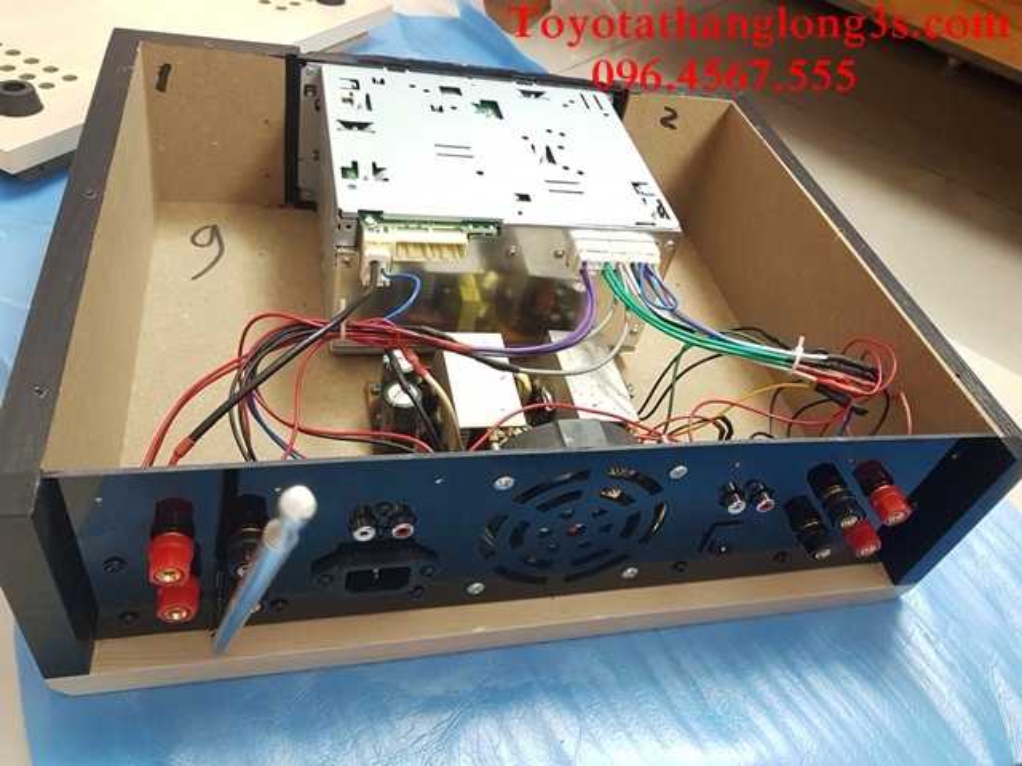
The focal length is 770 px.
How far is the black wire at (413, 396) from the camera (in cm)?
33.6
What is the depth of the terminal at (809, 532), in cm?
32.2
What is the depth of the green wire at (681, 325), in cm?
40.0
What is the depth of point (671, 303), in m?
0.399
